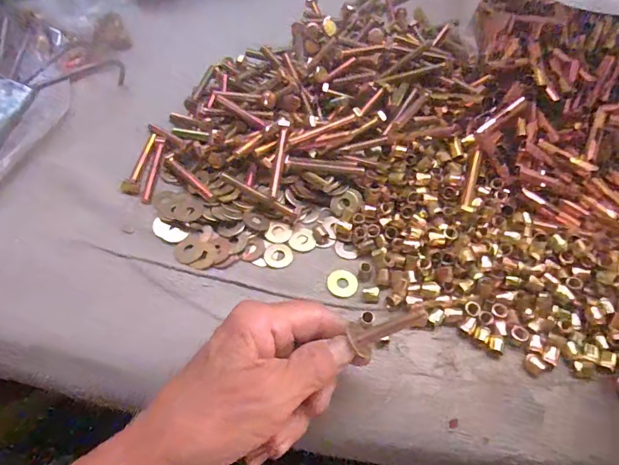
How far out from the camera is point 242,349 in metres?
0.198

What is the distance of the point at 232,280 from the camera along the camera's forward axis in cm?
29.4

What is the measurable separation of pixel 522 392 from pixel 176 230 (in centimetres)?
25.5

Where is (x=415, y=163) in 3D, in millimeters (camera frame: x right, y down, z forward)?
(82, -53, 320)

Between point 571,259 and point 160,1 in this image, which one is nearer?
point 571,259

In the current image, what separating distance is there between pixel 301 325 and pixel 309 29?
0.935ft

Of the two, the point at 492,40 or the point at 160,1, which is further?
the point at 160,1

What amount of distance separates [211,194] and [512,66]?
0.277 m

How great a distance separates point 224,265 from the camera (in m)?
0.298

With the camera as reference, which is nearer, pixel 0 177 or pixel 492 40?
pixel 0 177

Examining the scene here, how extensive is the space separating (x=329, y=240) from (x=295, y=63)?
0.524 ft

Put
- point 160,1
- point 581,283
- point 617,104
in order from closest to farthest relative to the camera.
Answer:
point 581,283 < point 617,104 < point 160,1

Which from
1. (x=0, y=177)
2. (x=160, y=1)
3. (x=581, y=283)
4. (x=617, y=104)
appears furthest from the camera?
(x=160, y=1)

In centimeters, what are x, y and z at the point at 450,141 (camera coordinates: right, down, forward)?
(10.9, -7.0, 32.1)

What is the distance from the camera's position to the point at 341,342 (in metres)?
0.224

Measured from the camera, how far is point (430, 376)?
10.03 inches

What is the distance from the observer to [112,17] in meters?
0.450

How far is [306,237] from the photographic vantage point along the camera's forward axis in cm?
31.7

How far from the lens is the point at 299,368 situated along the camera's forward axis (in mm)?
202

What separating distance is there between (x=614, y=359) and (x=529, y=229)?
0.097 metres

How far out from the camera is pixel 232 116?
345 millimetres

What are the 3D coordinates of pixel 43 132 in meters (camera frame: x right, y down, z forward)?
(-0.223, -0.083, 0.348)

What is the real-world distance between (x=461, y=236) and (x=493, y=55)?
7.27 inches
